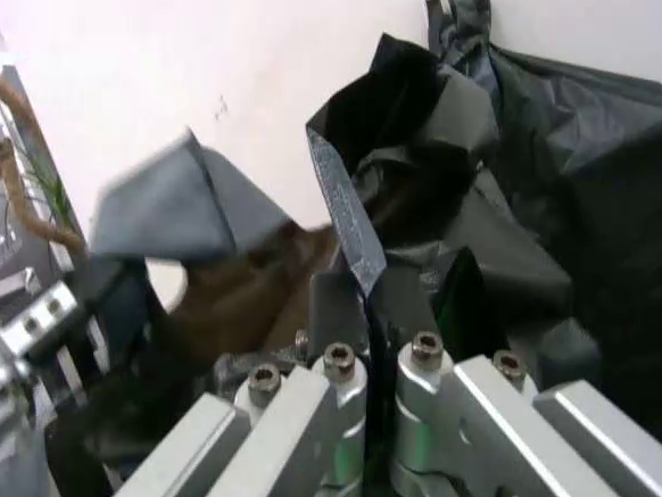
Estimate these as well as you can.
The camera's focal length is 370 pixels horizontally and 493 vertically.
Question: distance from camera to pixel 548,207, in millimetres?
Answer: 370

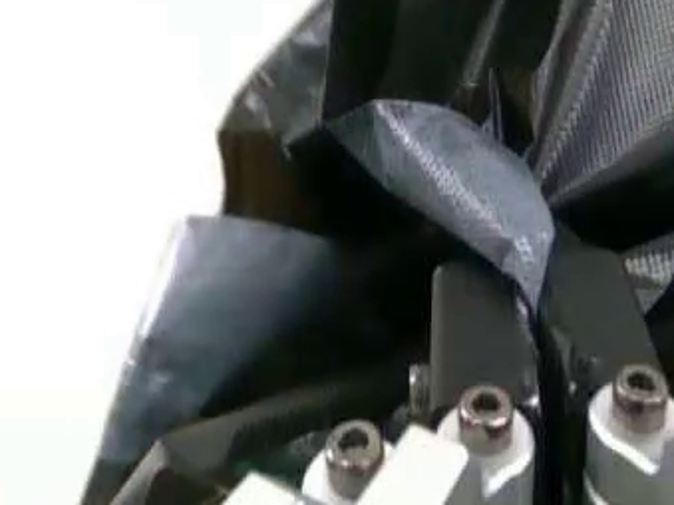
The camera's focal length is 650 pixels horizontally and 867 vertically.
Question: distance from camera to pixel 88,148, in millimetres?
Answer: 472

